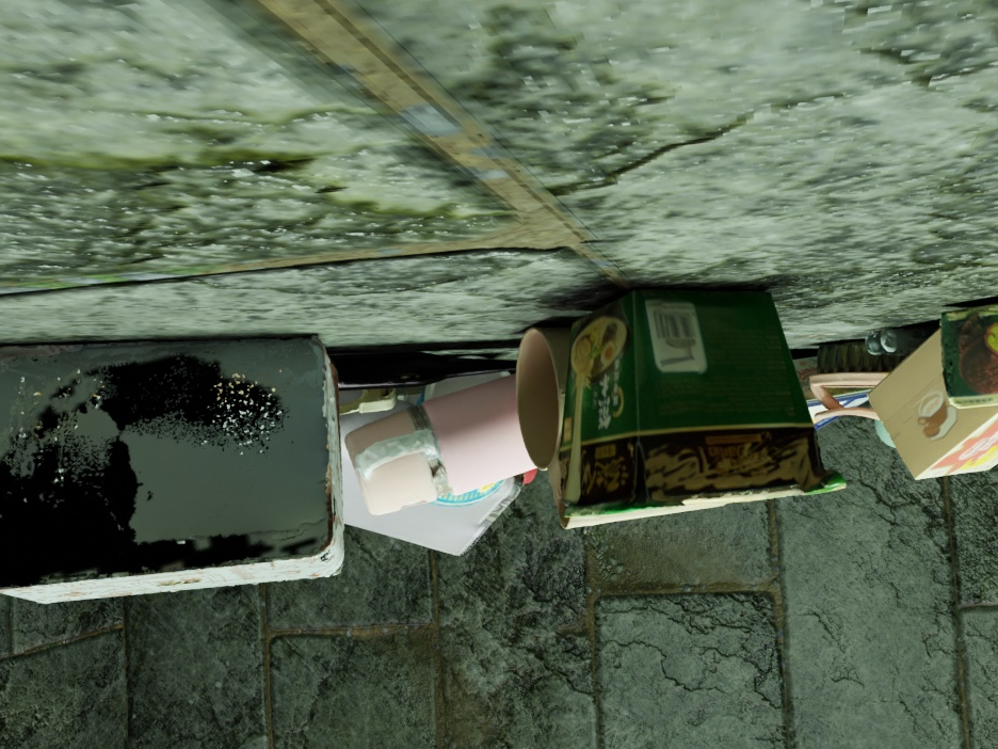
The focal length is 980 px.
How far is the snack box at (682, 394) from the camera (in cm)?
49.2
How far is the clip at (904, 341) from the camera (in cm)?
72.6
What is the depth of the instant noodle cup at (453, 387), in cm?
74.7
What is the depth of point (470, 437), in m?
0.983
